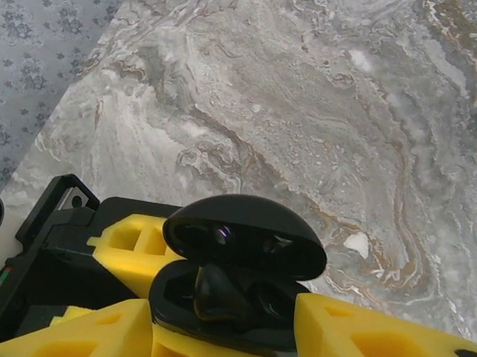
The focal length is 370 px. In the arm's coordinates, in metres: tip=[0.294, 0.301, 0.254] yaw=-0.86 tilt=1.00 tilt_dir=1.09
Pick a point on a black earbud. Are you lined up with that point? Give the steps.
Black earbud: at (208, 291)
Spot straight below the gripper: (229, 314)
Gap right in the image ≈ -0.005 m
Gap up in the image ≈ 0.006 m
Image right, in the arm's axes = (cos(yaw), sin(yaw)) = (cos(-0.86), sin(-0.86)) = (0.652, -0.758)
Image up, in the arm's axes = (-sin(yaw), cos(yaw)) = (0.758, 0.652)
Move = gap right * image right + gap up * image up = -0.005 * (0.652, -0.758) + 0.006 * (0.758, 0.652) = (0.001, 0.008) m
Goal = tip + move = (0.294, 0.301) + (0.001, 0.008) = (0.295, 0.309) m
Length of the move = sqrt(0.001^2 + 0.008^2) = 0.008 m
Lined up (within 0.02 m)? 0.008 < 0.02, so yes
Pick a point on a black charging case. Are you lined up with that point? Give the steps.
Black charging case: at (236, 277)
Spot straight below the gripper: (229, 314)
Gap right in the image ≈ -0.001 m
Gap up in the image ≈ 0.011 m
Image right, in the arm's axes = (cos(yaw), sin(yaw)) = (cos(-0.86), sin(-0.86)) = (0.652, -0.758)
Image up, in the arm's axes = (-sin(yaw), cos(yaw)) = (0.758, 0.652)
Move = gap right * image right + gap up * image up = -0.001 * (0.652, -0.758) + 0.011 * (0.758, 0.652) = (0.008, 0.008) m
Goal = tip + move = (0.294, 0.301) + (0.008, 0.008) = (0.302, 0.309) m
Length of the move = sqrt(0.008^2 + 0.008^2) = 0.011 m
Lined up (within 0.02 m)? 0.011 < 0.02, so yes
